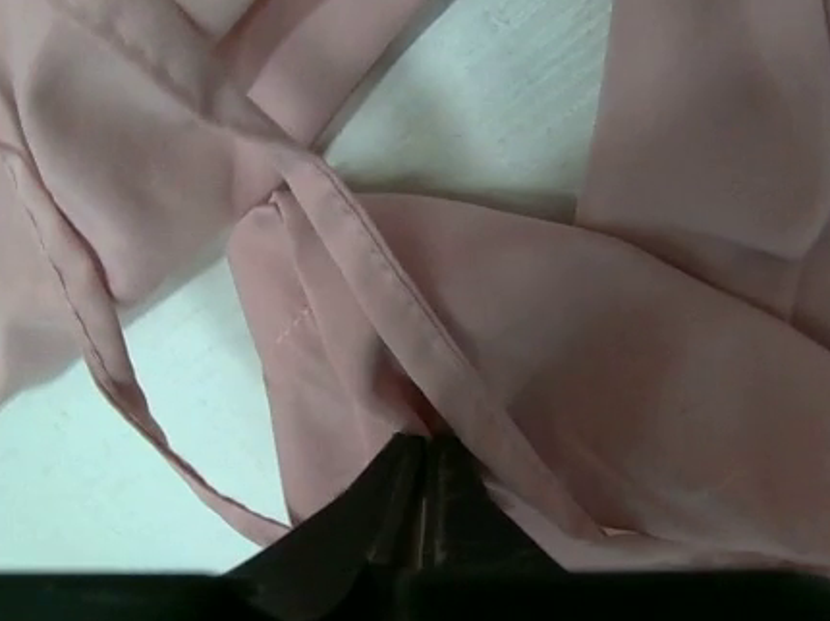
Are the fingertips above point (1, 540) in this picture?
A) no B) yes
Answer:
B)
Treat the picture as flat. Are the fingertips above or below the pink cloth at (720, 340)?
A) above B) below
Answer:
B)
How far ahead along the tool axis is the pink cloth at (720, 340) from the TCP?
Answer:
1.1 centimetres
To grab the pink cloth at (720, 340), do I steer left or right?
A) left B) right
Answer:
B)
